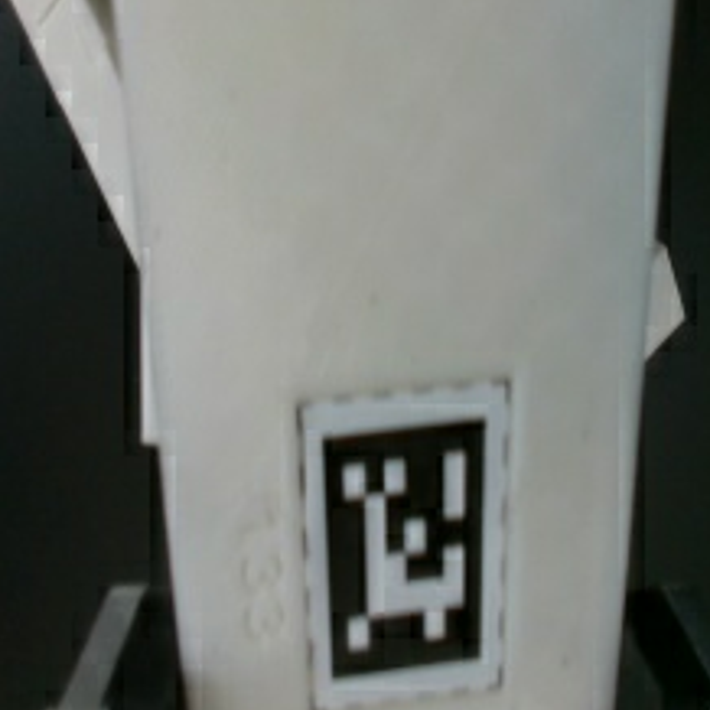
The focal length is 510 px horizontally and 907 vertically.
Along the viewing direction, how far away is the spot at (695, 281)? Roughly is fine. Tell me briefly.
Approximately 23 centimetres.
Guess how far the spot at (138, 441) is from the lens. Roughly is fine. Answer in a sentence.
I'd estimate 24 centimetres.
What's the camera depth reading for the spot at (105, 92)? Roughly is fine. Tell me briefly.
18 centimetres.
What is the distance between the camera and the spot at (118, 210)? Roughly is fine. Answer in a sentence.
Its depth is about 19 centimetres.
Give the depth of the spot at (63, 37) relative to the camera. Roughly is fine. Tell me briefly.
18 centimetres or so.
